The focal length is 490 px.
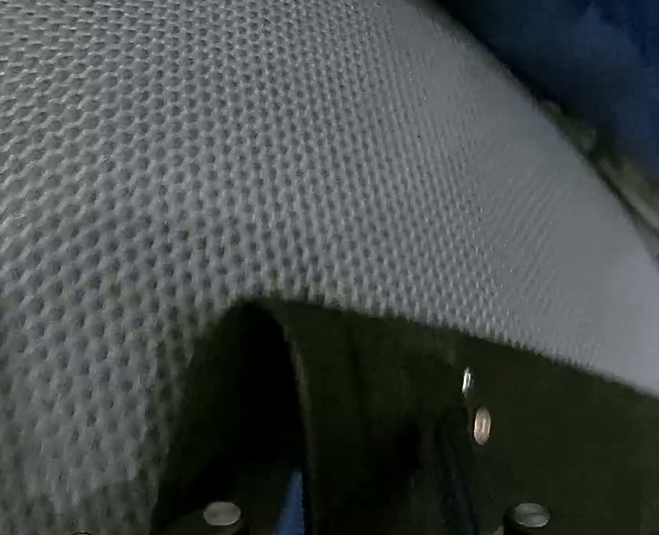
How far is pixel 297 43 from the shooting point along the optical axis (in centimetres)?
16.9

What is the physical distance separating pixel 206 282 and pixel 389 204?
75mm

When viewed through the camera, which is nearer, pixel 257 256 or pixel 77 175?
pixel 77 175

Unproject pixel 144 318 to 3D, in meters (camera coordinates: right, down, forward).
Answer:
(-0.045, 0.012, 0.112)

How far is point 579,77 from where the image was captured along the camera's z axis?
0.753ft

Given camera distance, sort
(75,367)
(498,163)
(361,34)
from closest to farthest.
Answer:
(75,367)
(361,34)
(498,163)

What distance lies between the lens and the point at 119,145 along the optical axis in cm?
12.0

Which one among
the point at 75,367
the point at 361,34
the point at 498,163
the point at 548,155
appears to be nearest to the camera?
the point at 75,367

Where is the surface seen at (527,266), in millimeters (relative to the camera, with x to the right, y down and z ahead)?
(89, -1, 208)

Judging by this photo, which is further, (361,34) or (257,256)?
(361,34)

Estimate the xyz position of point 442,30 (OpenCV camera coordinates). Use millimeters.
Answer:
(57, -126, 230)

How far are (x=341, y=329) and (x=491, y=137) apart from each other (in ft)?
0.509

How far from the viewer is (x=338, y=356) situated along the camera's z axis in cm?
10.9

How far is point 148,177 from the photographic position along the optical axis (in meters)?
0.123

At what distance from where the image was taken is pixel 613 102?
0.235 m

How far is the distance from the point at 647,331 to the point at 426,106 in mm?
220

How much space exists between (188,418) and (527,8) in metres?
0.230

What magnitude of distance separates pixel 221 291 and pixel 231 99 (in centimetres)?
6.1

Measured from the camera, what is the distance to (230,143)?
140mm

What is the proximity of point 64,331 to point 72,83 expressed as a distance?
0.069m

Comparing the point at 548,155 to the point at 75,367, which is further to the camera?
the point at 548,155

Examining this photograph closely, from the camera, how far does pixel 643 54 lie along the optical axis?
0.207m

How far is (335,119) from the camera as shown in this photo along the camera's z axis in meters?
0.169
